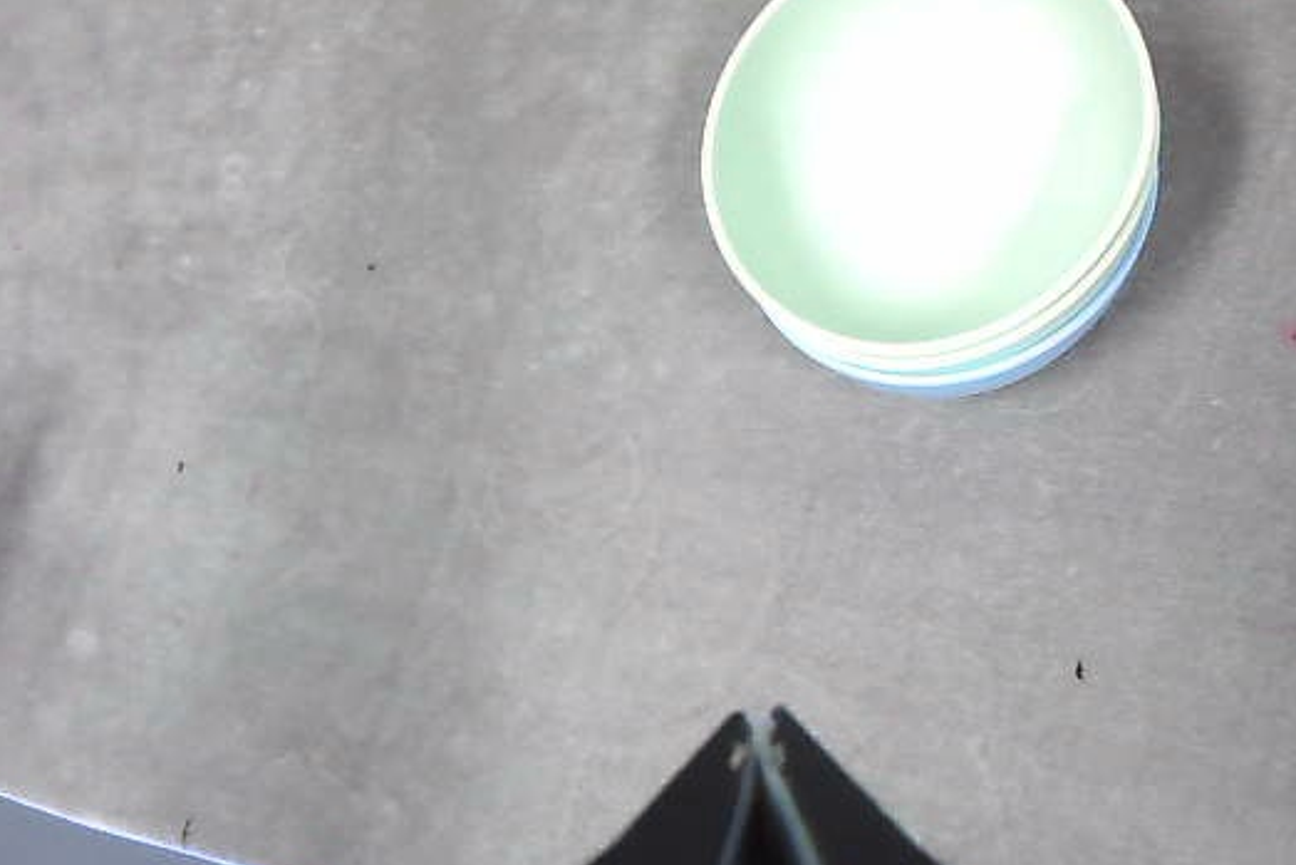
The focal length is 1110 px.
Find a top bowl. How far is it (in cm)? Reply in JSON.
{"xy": [930, 137], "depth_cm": 42.3}
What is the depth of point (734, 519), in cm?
41.9
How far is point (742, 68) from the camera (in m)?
0.362
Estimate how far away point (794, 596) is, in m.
0.404
